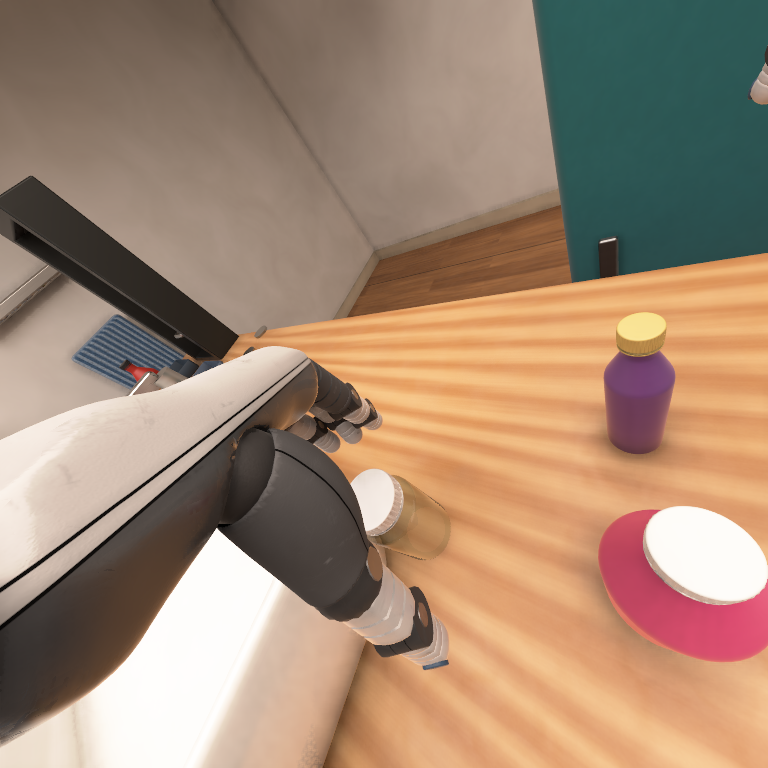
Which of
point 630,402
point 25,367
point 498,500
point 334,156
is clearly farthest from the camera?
point 334,156

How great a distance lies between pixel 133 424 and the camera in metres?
0.072

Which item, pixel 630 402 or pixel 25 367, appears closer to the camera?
pixel 630 402

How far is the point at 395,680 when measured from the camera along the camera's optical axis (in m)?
0.302

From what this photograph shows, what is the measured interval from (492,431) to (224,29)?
9.906ft

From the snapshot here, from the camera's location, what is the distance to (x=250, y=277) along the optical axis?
2090 mm

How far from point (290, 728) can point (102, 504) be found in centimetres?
34.3

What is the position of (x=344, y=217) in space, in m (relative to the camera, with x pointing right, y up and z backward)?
(-0.364, 1.535, -2.727)

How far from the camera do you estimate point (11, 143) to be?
4.202 ft

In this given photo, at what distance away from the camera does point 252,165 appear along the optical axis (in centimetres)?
207.0

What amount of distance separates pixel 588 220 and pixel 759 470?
1.563 ft

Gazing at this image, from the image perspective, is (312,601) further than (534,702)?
No

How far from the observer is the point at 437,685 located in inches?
11.12

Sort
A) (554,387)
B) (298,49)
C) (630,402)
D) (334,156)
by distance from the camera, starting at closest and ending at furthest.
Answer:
(630,402) < (554,387) < (298,49) < (334,156)

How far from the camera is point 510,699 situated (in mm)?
252

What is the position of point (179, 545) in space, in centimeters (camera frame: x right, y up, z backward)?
(-4.9, -3.9, -7.1)

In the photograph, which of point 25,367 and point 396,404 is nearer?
point 396,404

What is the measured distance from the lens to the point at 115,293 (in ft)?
3.568

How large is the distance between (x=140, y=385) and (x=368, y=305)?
2.253m

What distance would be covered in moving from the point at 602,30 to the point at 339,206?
2.680 metres

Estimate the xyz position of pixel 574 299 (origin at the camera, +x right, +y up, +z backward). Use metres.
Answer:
(0.286, 0.127, -0.443)

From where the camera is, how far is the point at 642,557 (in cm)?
14.4

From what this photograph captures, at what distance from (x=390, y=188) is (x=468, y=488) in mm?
2681
